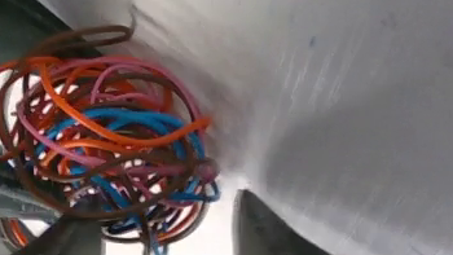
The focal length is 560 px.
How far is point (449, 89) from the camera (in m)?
0.097
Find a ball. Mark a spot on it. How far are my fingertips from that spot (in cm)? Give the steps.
Where the fingertips would meet: pixel (169, 201), depth ≈ 14.9 cm
Ball: pixel (97, 149), depth ≈ 14.9 cm
Ahead = object depth − fingertip depth = 14.9 − 14.9 = 0.0 cm
Right of the fingertips ≈ -1.9 cm
Down from the fingertips ≈ -1.4 cm
Distance = √(ahead² + right² + down²) = √(0.0² + (-1.9)² + (-1.4)²) = 2.4 cm
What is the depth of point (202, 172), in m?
0.155
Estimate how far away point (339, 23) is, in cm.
10.7
